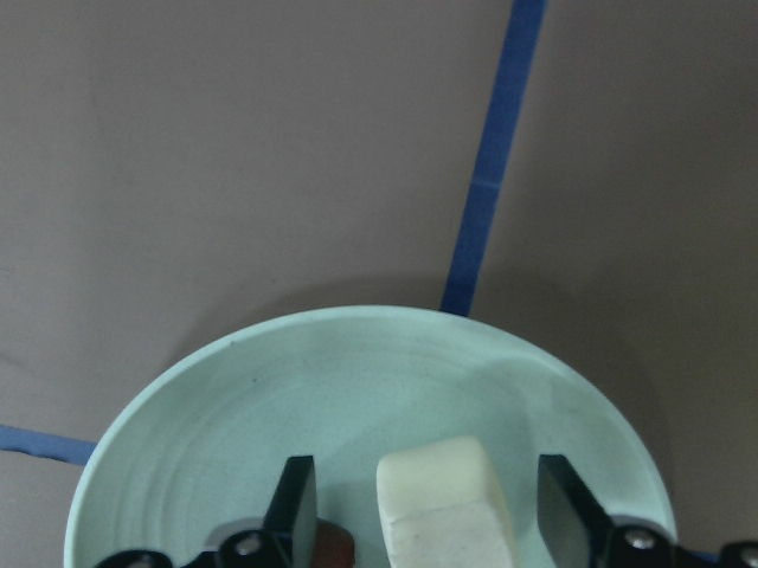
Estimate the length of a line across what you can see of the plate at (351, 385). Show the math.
Physical span ≈ 16.1 cm
Edge pixels: (103, 437), (637, 437)
Span in the image = 637 - 103 = 534 px
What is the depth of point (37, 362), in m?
0.187
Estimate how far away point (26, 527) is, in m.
0.202
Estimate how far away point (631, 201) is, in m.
0.175
